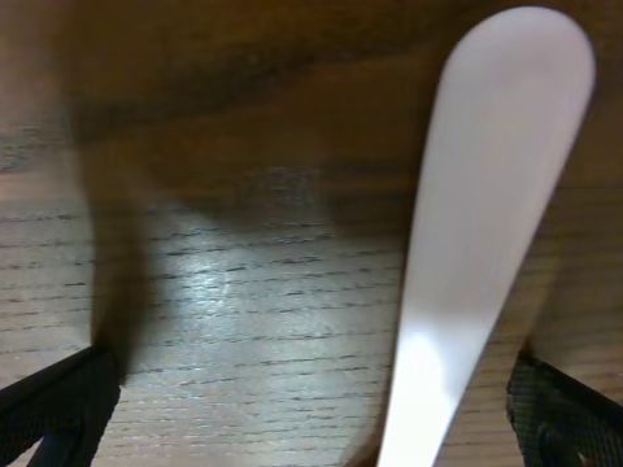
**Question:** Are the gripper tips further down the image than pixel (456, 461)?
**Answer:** No.

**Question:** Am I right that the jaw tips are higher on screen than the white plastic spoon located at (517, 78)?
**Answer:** No.

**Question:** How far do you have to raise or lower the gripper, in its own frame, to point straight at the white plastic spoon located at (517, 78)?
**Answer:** Up: 6.6 centimetres.

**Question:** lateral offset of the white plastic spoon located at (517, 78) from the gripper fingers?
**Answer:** Right: 3.1 centimetres.

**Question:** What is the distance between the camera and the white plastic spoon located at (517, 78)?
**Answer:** Approx. 6.3 centimetres.

